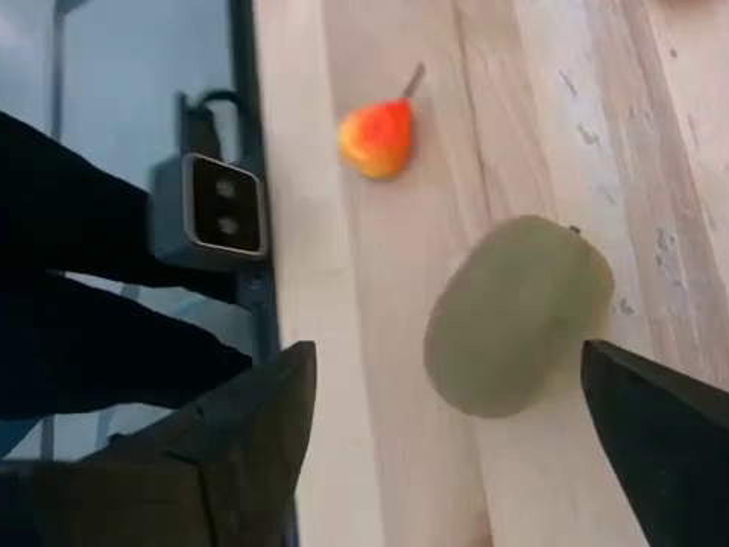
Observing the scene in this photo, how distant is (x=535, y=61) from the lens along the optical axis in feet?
0.645

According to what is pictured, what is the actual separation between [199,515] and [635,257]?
0.164 m

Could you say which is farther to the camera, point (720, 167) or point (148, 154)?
point (148, 154)

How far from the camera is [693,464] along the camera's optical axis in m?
0.066

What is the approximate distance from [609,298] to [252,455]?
0.144 meters

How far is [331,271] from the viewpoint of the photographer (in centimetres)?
23.6

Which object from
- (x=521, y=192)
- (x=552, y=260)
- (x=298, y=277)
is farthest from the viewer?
(x=298, y=277)

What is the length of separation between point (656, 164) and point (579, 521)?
5.16 inches

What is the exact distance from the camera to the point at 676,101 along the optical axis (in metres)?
0.168

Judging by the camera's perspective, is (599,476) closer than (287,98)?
Yes

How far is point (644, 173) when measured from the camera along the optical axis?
0.559 feet

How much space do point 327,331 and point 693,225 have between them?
156 mm

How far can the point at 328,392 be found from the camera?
0.229 m

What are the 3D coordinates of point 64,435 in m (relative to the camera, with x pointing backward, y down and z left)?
(-1.659, 0.529, 0.976)

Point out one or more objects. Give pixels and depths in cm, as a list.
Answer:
- olive-brown oval fruit (515, 316): 14.5 cm

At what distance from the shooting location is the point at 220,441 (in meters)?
0.065

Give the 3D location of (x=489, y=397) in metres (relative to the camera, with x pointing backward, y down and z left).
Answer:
(-0.151, 0.039, -0.039)

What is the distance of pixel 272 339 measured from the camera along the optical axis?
25.0 centimetres
